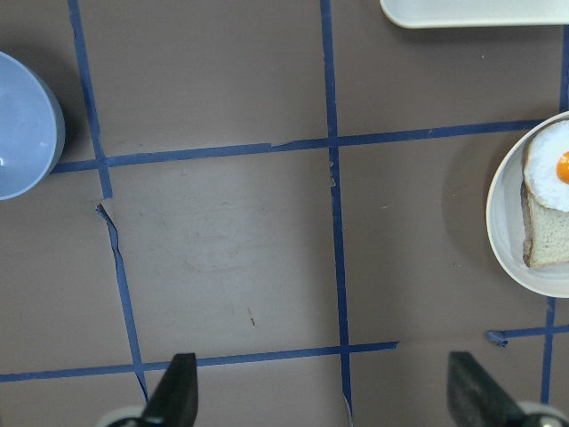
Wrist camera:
Query: From where this photo was taken, how far away is pixel (351, 269)? Report lengths in inches. A rough figure will do. Leave out the unit.
Result: 18
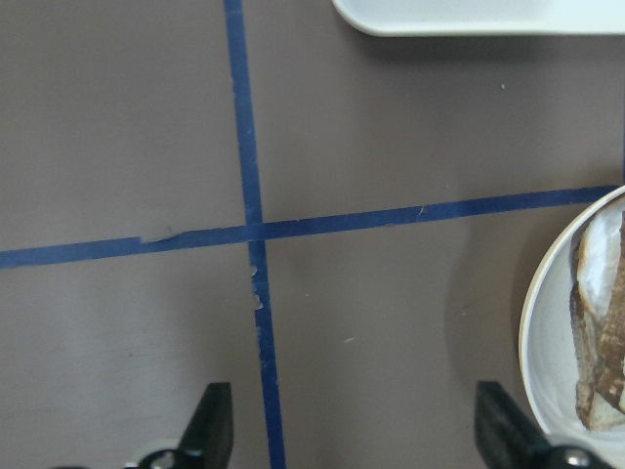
Query: From where this photo was taken, how far away is pixel (562, 325)? Report lengths in inches. A rough figure will do. Leave out the unit.
Result: 11
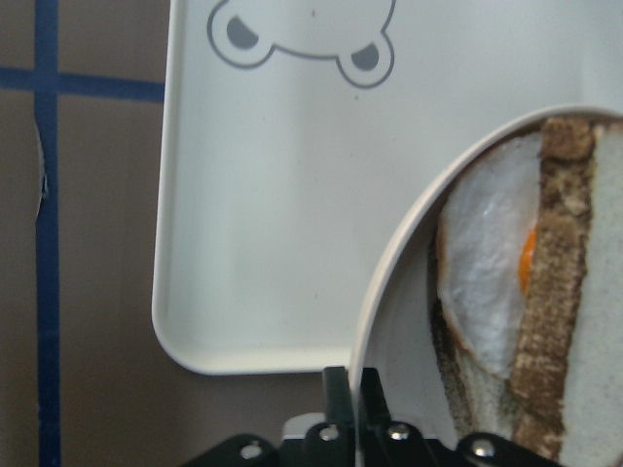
Query: From where this photo was taken, how far away is pixel (438, 342)? Report lengths in inches. A rough figure will do. Leave out the unit.
Result: 7
